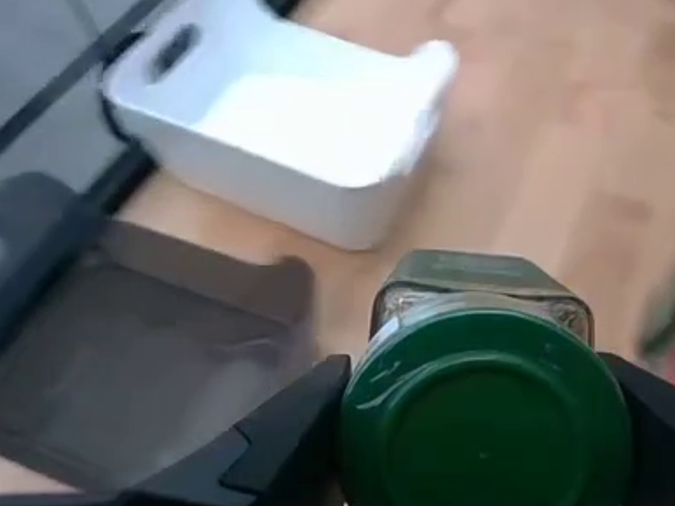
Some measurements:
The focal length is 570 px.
Question: TCP to the white bin near 279,112, side/vertical/depth components?
A. right by 11.8 cm / down by 3.5 cm / forward by 37.0 cm
B. right by 11.8 cm / up by 3.5 cm / forward by 37.0 cm
C. left by 11.8 cm / down by 3.5 cm / forward by 37.0 cm
D. left by 11.8 cm / up by 3.5 cm / forward by 37.0 cm
Answer: D

Question: How far away is the dark grey bin near 60,348 from the hand's fingertips?
A. 13.1 cm
B. 53.3 cm
C. 20.9 cm
D. 33.4 cm
Answer: D

